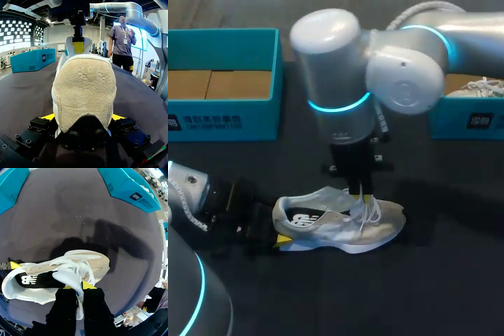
The range from the camera to the point at (91, 239) is 0.225 metres.
In camera coordinates, the point at (68, 214) has a depth of 0.205 metres.
In the comparison between the point at (37, 292) and the point at (115, 291), the closer to the camera is the point at (37, 292).
From where the picture was taken, the point at (39, 281) is about 0.156 metres away.
The straight-line distance between the point at (131, 276) and the point at (37, 229) is 0.424 metres.
A string stretched from the point at (37, 292) to the point at (91, 239) would measure 0.224 metres.
The point at (131, 276) is at a depth of 0.281 metres.
The point at (37, 229) is at a depth of 0.183 metres.
